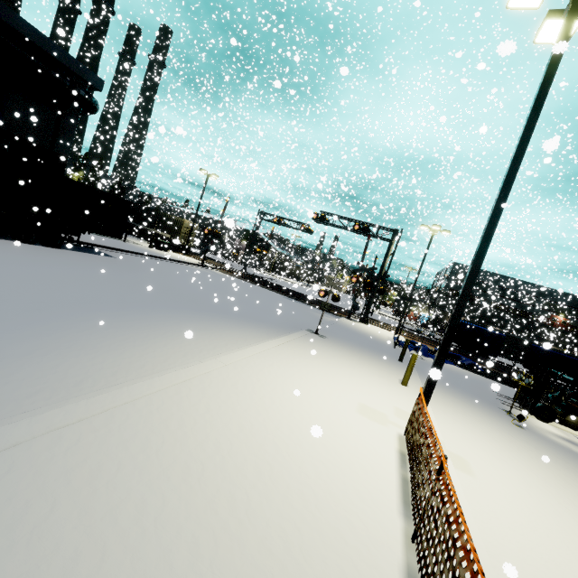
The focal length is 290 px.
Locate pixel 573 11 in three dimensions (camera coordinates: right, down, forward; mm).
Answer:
(5646, -5503, 5727)

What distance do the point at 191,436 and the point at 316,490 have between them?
5.86 feet

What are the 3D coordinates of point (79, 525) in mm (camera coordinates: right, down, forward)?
(-1742, 1968, 2408)

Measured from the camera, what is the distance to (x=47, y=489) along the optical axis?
8.57 ft

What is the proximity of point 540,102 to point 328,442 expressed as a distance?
782 cm

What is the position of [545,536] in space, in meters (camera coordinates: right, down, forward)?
(4.09, 3.96, 4.62)

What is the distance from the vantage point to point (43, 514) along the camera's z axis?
94.3 inches

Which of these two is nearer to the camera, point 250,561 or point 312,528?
point 250,561

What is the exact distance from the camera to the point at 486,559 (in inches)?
139

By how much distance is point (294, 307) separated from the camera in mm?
23234

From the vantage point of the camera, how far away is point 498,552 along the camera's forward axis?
3.93 meters

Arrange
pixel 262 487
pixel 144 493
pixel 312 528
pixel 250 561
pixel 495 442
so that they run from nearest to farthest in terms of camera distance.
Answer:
pixel 250 561 → pixel 144 493 → pixel 312 528 → pixel 262 487 → pixel 495 442

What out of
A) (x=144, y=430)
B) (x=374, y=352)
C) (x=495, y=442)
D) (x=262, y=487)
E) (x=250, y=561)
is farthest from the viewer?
(x=374, y=352)

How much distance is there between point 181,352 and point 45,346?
8.78ft

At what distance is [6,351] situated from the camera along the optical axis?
4.88 meters

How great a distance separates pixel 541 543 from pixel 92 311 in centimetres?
1049

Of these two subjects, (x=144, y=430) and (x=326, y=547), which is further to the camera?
(x=144, y=430)

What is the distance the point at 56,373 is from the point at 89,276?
813 cm

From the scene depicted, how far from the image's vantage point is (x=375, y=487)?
4160 mm

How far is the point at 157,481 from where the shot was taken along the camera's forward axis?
3062mm

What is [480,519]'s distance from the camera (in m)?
4.48

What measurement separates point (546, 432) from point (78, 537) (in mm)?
14734

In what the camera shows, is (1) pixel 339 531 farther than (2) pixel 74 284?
No
